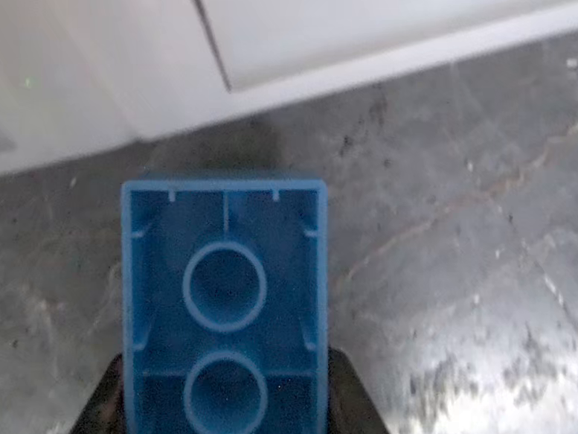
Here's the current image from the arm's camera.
Input: What's the z-distance of the surface at x=400, y=113 from the camera?
[A] 1.9 inches
[B] 4.0 inches
Output: [B] 4.0 inches
Input: what is distance of the surface at x=518, y=23 to the camera
[A] 1.3 inches
[B] 8.5 inches
[C] 4.6 inches
[D] 2.4 inches
Output: [D] 2.4 inches
Input: what's the real distance the surface at x=400, y=113 to the surface at x=571, y=318
[A] 1.4 inches
[B] 2.9 inches
[C] 2.0 inches
Output: [C] 2.0 inches
Input: Of the surface at x=571, y=318 and the surface at x=132, y=264, which one is farther from the camera?
[A] the surface at x=132, y=264
[B] the surface at x=571, y=318
Output: [B] the surface at x=571, y=318
Input: Please tell me whether the surface at x=236, y=16 or the surface at x=291, y=336 is farther from the camera.
[A] the surface at x=291, y=336
[B] the surface at x=236, y=16
Output: [A] the surface at x=291, y=336
Input: How far away from the viewer does the surface at x=82, y=219 sit?
[A] 4.2 inches
[B] 2.0 inches
Output: [A] 4.2 inches
